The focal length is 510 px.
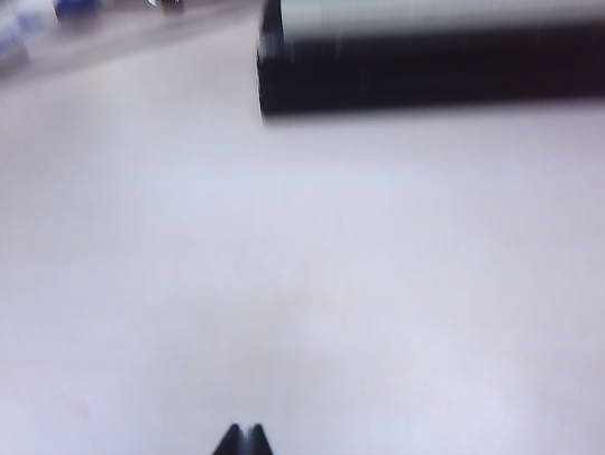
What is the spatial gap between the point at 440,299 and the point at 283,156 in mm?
146

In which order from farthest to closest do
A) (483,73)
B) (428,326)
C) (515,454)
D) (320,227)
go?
(483,73)
(320,227)
(428,326)
(515,454)

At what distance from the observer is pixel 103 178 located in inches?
13.31

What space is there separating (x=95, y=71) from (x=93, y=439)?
0.35 metres

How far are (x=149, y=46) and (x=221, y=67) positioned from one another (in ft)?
0.30

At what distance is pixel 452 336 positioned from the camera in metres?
0.23

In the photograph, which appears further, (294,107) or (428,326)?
(294,107)

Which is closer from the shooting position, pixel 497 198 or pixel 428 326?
pixel 428 326

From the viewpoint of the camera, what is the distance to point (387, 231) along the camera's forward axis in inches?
10.98

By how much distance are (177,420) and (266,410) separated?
3.7 cm

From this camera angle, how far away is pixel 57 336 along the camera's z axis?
248 millimetres

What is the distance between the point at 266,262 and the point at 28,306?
125 mm

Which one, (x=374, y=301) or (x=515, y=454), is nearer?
(x=515, y=454)

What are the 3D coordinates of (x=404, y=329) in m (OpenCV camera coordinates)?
(0.046, 0.046, 0.233)

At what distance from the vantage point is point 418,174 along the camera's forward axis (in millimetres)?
311

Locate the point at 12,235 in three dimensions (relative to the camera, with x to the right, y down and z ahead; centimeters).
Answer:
(-17.4, 0.5, 30.5)

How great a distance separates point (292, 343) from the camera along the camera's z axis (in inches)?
9.17

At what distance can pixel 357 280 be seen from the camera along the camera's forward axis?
256mm

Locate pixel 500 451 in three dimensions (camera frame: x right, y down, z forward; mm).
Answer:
(73, 83, 192)

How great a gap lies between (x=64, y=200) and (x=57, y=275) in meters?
0.07

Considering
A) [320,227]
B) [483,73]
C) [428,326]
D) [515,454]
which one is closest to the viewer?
[515,454]

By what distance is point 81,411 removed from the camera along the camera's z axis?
21.8 cm

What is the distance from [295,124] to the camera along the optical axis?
36.4cm
